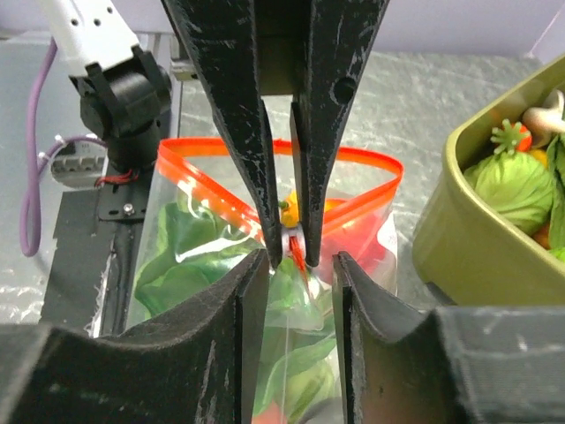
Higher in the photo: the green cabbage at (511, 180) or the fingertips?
The green cabbage at (511, 180).
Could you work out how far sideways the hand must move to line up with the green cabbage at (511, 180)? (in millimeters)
Right 212 millimeters.
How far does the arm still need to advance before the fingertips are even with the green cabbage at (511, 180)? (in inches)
7.9 inches.
